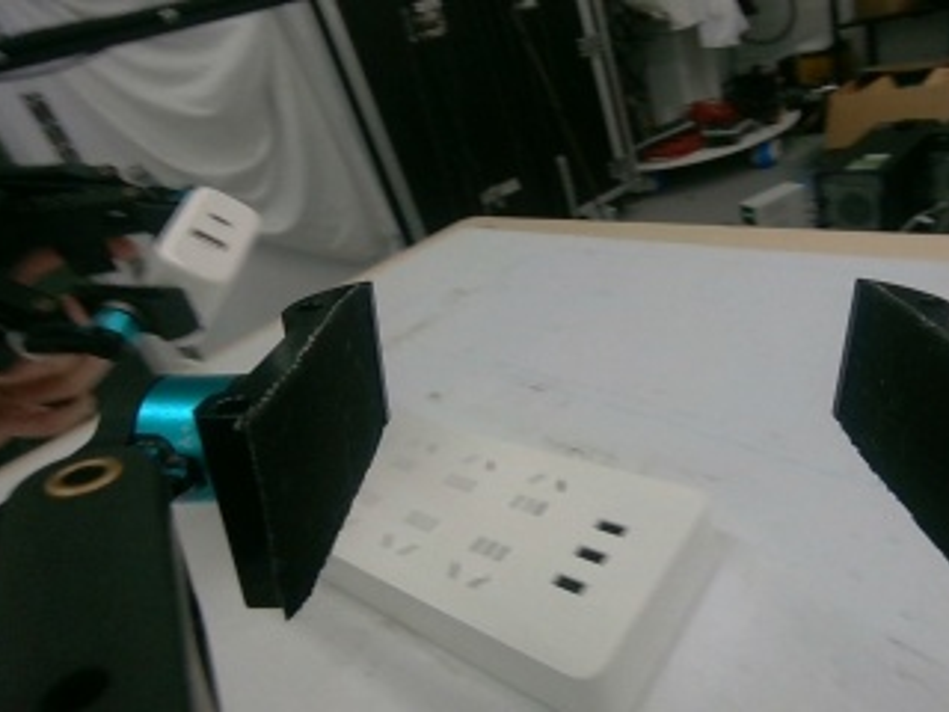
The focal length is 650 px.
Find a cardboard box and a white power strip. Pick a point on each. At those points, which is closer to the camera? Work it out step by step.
Cardboard box: pixel (894, 96), depth ≈ 213.5 cm
White power strip: pixel (523, 550), depth ≈ 24.5 cm
Compare the depths: 24.5 < 213.5
Closer: white power strip
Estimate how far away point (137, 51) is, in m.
1.565
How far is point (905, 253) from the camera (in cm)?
42.1
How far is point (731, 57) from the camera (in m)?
3.110
